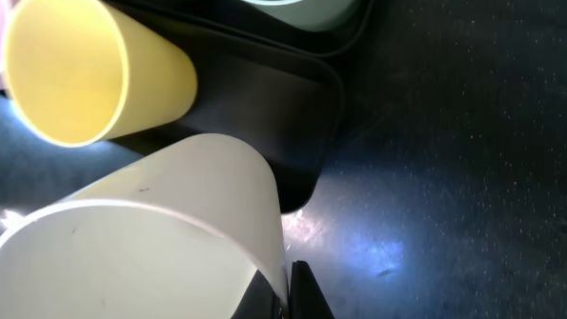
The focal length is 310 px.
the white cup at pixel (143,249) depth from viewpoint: 12 centimeters
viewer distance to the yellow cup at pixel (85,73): 18 centimeters
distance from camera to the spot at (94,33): 18 centimeters
